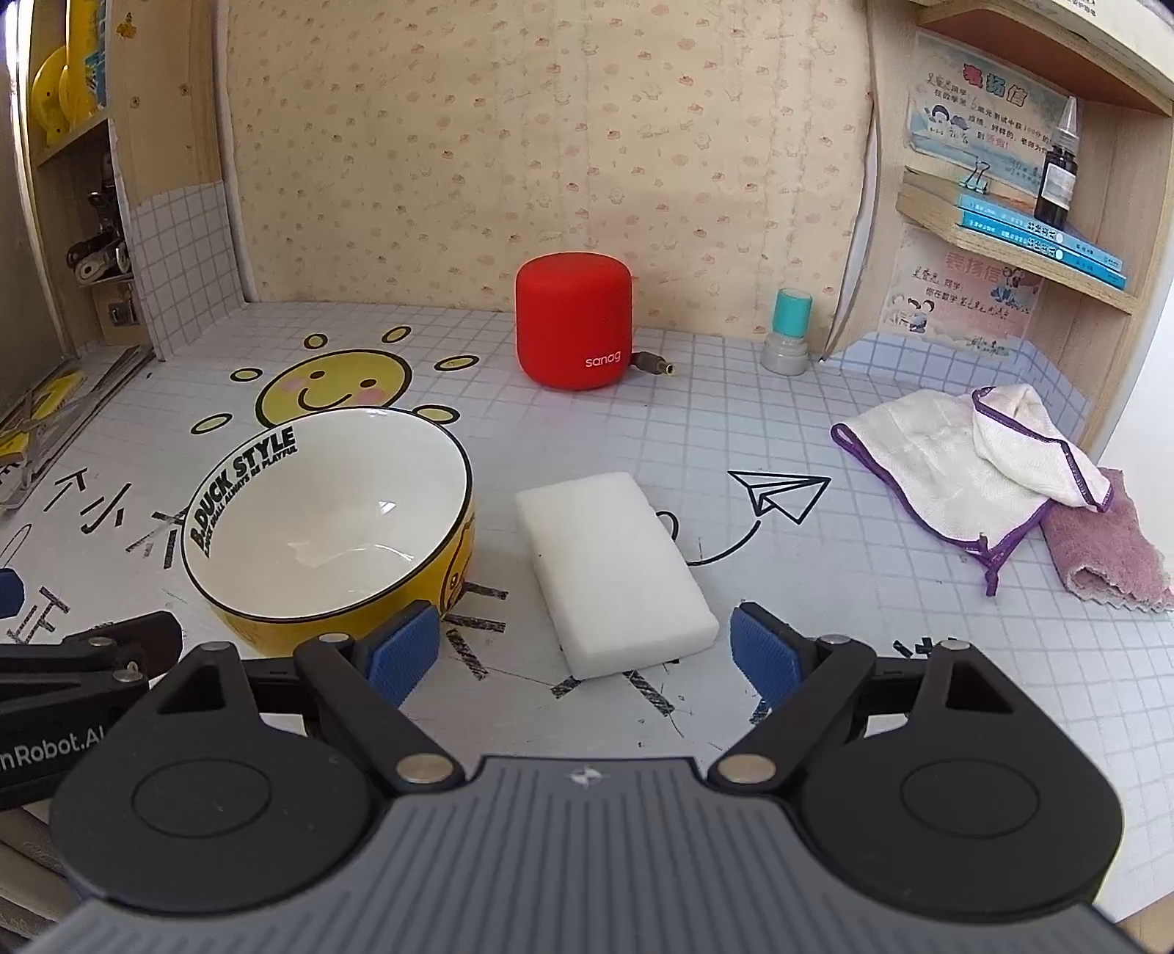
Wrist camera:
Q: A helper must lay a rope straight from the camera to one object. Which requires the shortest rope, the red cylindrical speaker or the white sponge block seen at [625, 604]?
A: the white sponge block
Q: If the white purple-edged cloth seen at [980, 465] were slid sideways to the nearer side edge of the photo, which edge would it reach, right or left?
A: right
